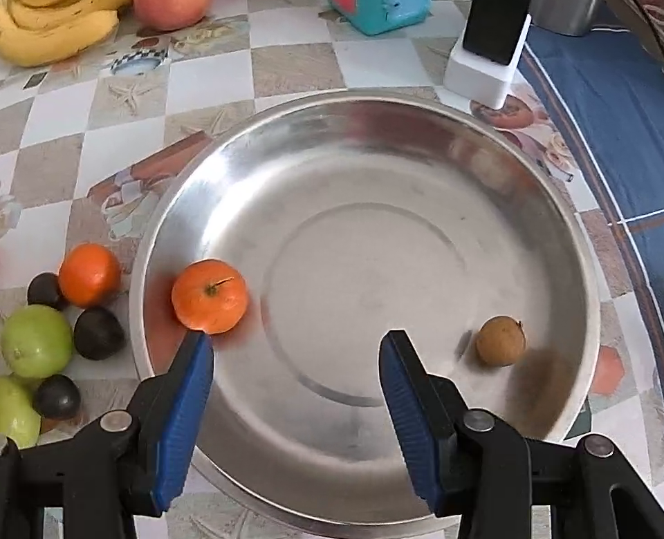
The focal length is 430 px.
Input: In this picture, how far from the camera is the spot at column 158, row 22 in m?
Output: 0.298 metres
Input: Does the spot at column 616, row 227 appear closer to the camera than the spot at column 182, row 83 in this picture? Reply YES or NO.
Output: YES
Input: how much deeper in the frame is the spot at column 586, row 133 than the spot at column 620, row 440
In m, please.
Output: 0.088 metres
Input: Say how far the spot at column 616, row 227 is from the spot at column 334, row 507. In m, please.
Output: 0.242 metres
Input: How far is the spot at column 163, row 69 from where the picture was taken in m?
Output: 0.294 metres
